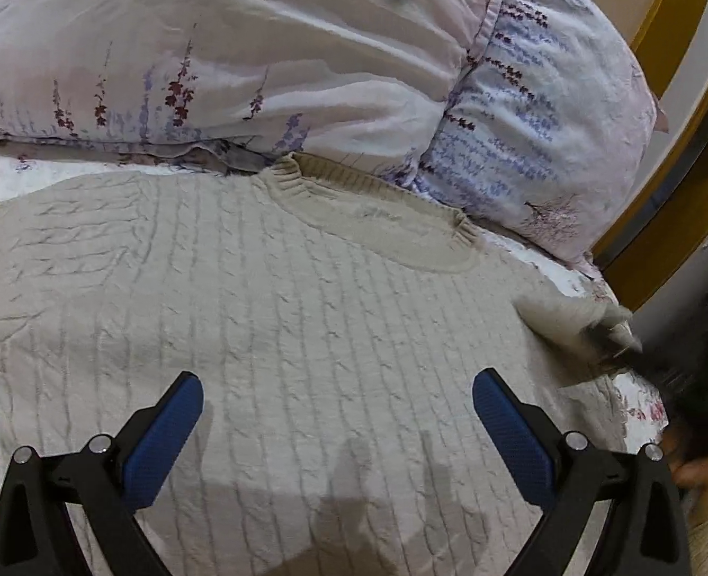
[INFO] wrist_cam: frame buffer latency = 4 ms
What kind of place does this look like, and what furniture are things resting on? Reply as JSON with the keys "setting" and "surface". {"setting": "bedroom", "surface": "bed"}
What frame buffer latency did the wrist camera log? The logged frame buffer latency was 4 ms.
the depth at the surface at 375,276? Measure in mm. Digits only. 226
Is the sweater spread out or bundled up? spread out flat
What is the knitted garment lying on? a floral bed sheet
